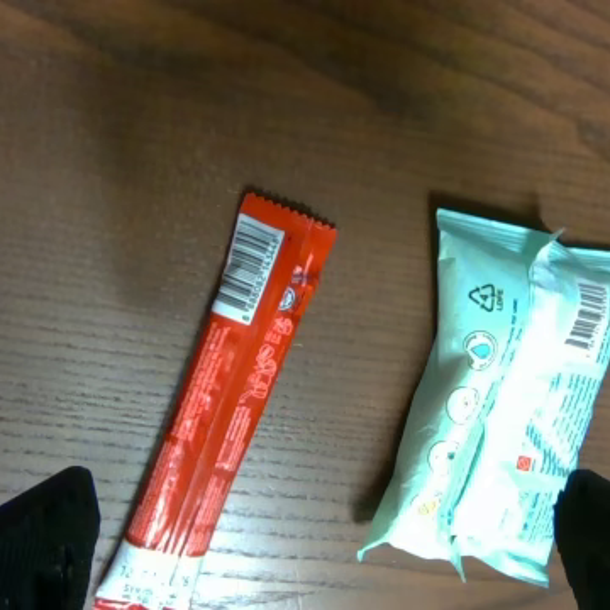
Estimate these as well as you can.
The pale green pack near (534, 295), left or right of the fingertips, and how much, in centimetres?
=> Looks like 7.2 centimetres to the right.
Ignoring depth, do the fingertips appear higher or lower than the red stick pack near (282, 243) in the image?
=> In the image, the fingertips appear lower than the red stick pack near (282, 243).
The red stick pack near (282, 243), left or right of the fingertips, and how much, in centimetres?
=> Looks like 1.3 centimetres to the left.
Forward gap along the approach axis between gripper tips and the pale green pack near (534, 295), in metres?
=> The pale green pack near (534, 295) is 0.096 metres ahead.
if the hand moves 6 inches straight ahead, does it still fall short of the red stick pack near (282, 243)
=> No.
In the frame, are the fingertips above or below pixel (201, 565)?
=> In the frame, the fingertips are above pixel (201, 565).
